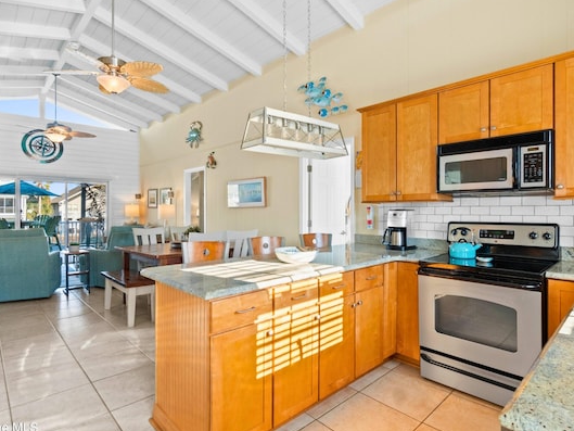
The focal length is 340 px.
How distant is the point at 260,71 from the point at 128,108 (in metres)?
3.97

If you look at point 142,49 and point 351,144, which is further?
point 142,49

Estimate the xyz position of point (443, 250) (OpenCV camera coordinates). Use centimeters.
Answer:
(141, 31, 310)

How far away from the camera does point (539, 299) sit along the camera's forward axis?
201 centimetres

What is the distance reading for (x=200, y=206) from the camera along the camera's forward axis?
6.77m

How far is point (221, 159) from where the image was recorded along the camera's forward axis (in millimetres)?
6048

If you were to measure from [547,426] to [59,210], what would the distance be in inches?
372

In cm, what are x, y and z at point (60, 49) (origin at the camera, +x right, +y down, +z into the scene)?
(-378, -276, 574)

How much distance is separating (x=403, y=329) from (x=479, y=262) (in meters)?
0.78

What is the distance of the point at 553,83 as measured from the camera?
2.24m

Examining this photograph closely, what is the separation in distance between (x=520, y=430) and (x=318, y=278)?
1.48m

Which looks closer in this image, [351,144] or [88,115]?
[351,144]

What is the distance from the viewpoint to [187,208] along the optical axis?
7129 millimetres

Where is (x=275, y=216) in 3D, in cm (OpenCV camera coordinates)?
(-18, 2, 508)

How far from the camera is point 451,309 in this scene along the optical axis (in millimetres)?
2398

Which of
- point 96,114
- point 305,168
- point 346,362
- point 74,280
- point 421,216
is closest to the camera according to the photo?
point 346,362

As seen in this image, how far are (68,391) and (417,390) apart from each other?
2.47m

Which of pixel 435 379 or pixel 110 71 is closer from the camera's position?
pixel 435 379

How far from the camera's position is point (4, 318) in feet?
13.2

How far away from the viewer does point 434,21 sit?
3.24 m

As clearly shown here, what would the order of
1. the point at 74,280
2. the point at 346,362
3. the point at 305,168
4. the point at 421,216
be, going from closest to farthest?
the point at 346,362 → the point at 421,216 → the point at 305,168 → the point at 74,280

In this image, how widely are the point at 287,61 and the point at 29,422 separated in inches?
180

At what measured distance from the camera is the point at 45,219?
7748 millimetres
